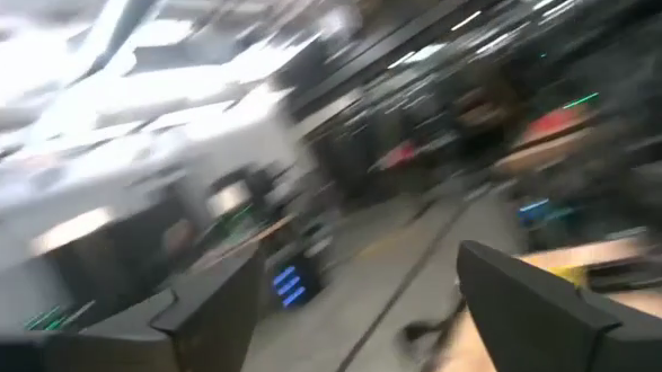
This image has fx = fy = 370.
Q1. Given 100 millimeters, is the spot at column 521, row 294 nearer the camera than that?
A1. yes

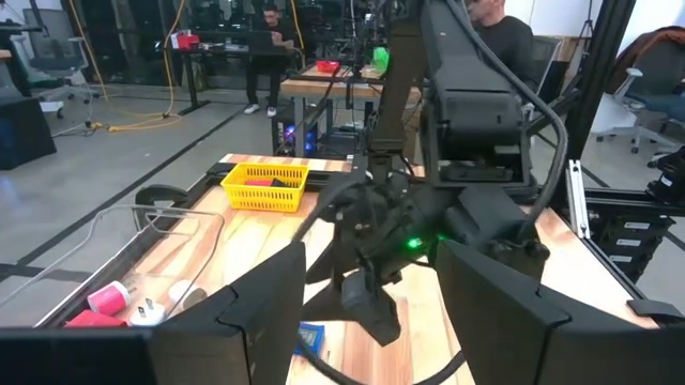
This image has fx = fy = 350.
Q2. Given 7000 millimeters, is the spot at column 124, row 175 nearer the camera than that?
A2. yes

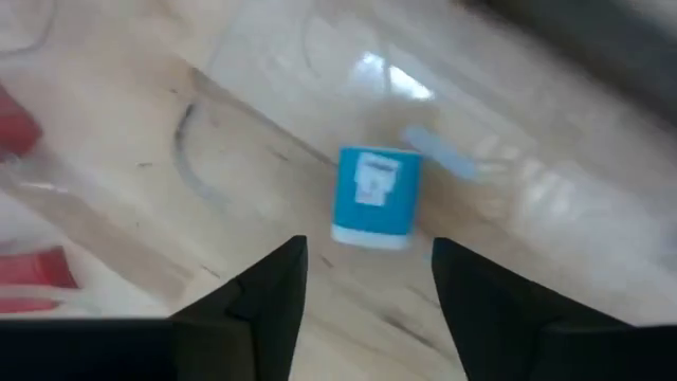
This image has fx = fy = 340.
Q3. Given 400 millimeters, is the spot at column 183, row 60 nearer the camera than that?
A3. yes

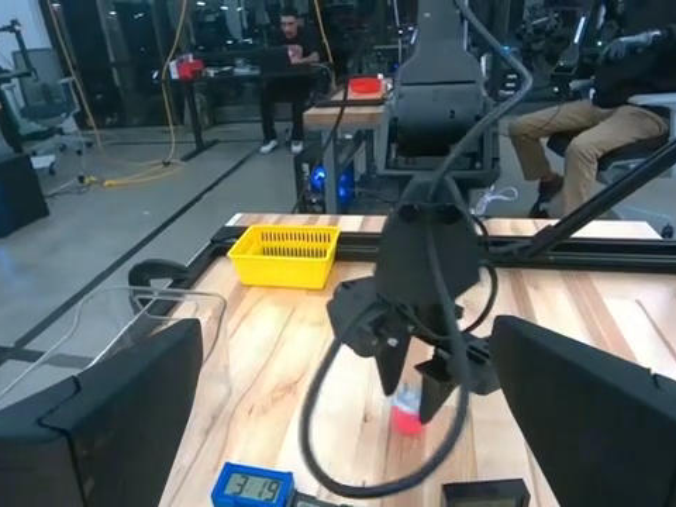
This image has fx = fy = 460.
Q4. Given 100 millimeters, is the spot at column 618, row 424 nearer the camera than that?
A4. yes

